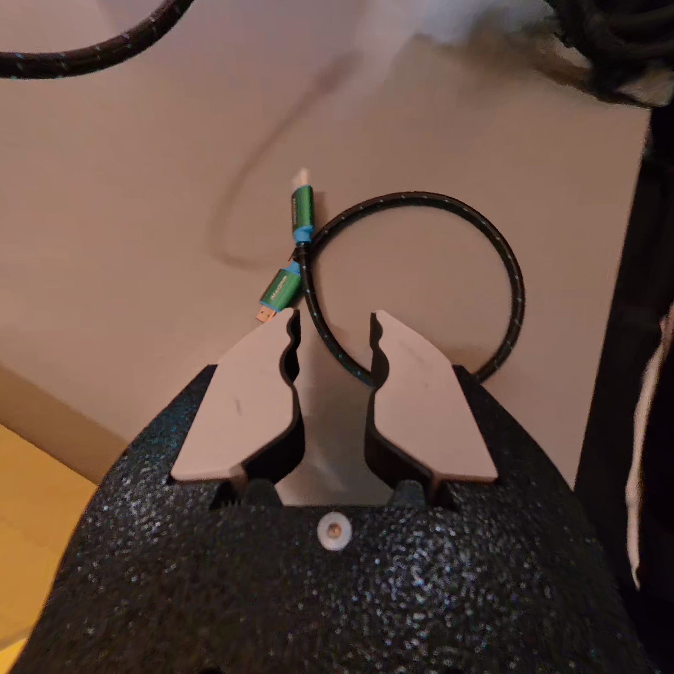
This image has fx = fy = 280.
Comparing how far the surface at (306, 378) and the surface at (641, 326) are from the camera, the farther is the surface at (641, 326).
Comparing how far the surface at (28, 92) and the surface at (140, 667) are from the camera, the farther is the surface at (28, 92).
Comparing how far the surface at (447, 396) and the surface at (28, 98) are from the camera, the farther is the surface at (28, 98).
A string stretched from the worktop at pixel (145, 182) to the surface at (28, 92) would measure 4.8 inches.
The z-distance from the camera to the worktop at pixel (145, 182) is 7.7 inches.
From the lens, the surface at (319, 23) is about 8.3 inches away.
